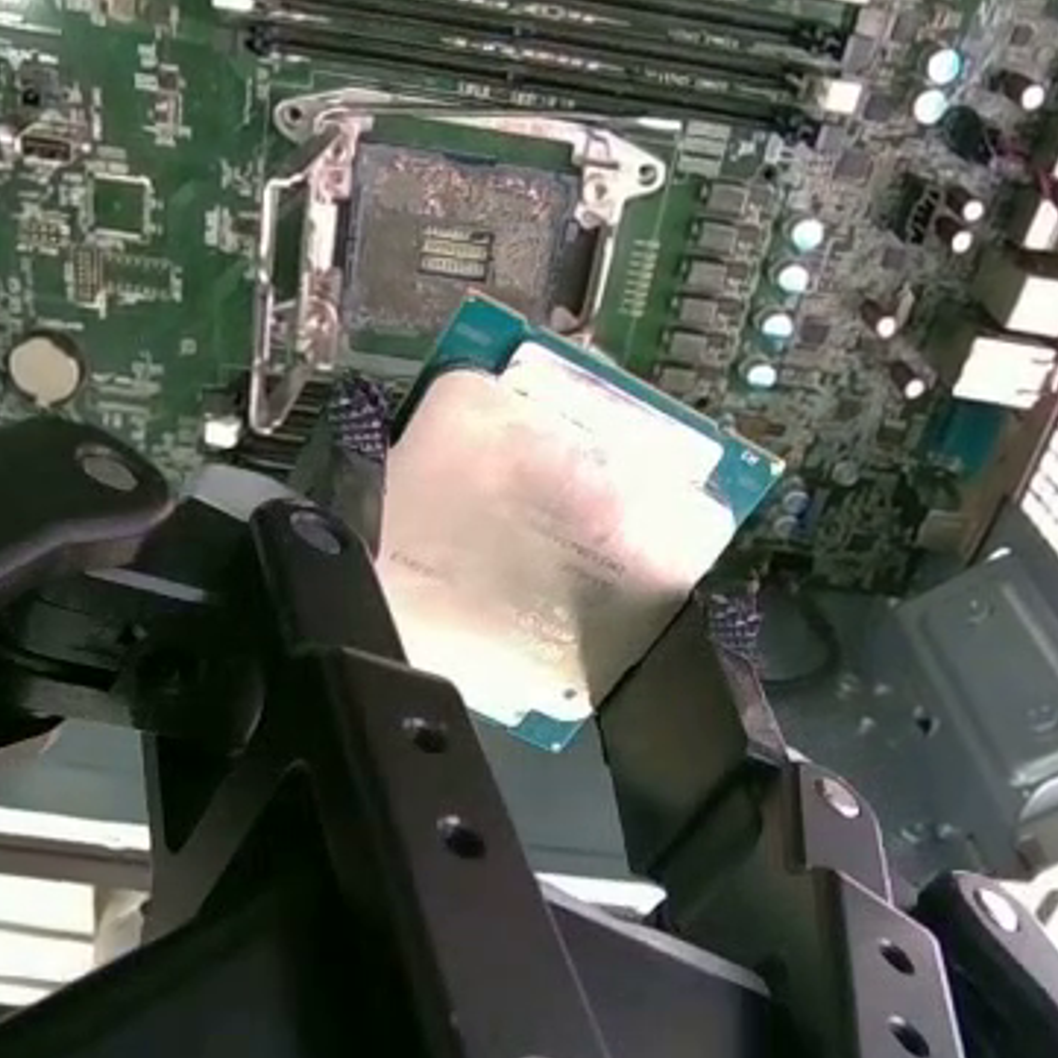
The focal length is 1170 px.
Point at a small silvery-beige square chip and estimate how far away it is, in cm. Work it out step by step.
Location: (570, 520)
Endpoints: (392, 446), (672, 612)
Apparent size = sqrt((672 - 392)^2 + (612 - 446)^2) = 326 px
Physical size ≈ 4.0 cm
Depth = focal length * physical size / apparent size = 1170 * 4.0 / 326 = 14.4 cm
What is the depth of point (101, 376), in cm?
34.3
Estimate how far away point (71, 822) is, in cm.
24.2
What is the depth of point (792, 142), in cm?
29.8
